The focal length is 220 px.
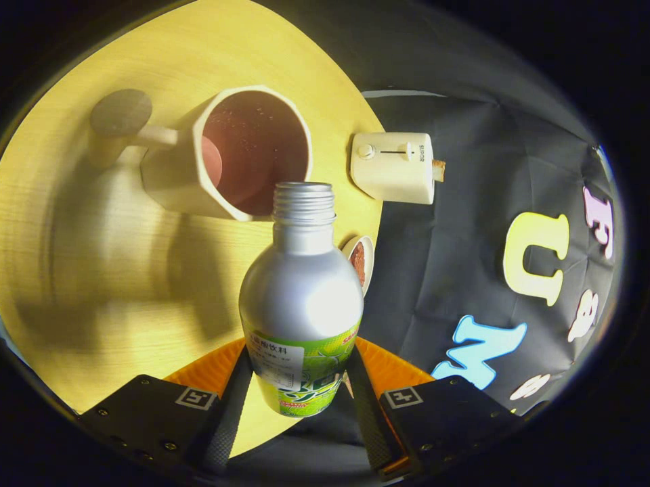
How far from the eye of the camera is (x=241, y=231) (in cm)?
26.3

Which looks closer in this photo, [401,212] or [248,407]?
[248,407]

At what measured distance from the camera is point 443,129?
636 millimetres

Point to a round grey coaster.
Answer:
(120, 113)

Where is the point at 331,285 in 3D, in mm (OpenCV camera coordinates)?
(3, 20, 92)

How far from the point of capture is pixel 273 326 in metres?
0.086

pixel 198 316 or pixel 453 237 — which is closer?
pixel 198 316

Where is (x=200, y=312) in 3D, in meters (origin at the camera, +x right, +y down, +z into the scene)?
(-0.148, 0.095, 0.224)

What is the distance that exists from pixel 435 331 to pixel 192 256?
2.304ft

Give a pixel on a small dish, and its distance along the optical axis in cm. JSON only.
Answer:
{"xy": [361, 260], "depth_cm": 51.2}

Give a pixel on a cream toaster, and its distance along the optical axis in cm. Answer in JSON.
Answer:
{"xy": [393, 167], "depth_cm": 37.4}

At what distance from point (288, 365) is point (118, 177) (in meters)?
0.226

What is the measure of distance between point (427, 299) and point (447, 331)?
143 millimetres

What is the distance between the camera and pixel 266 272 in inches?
3.60

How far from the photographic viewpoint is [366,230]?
551 millimetres

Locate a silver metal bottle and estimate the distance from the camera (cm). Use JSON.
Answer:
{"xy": [300, 297], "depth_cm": 8.6}

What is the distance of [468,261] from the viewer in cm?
58.3

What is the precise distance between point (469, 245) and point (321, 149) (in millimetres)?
542

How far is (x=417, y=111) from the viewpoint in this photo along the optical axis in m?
0.681

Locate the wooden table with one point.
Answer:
[84, 270]

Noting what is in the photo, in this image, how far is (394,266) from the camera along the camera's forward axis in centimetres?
68.1

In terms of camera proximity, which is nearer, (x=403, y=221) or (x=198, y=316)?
(x=198, y=316)
